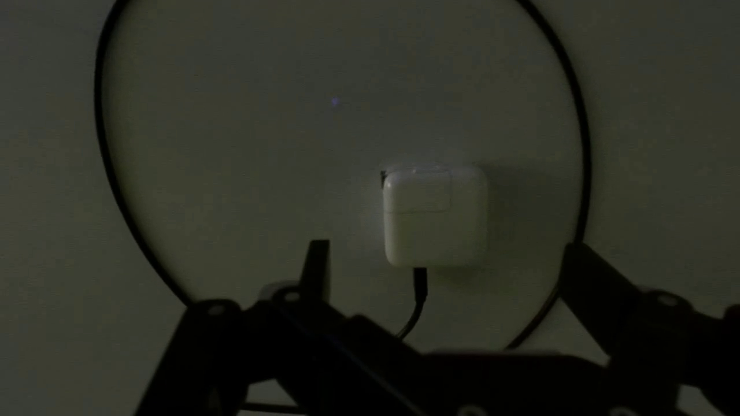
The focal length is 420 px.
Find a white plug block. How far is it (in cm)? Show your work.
Position in the image: (435, 195)
Opposite edges: (384, 217), (487, 215)
Size in pixels = sqrt((487 - 384)**2 + (217 - 215)**2) = 103 px
True size ~ 4.5 cm
Distance = focal length * true size / size in pixels = 420 * 4.5 / 103 = 18.3 cm
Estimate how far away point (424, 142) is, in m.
0.204
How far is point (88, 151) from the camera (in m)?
0.208
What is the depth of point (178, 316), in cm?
22.8
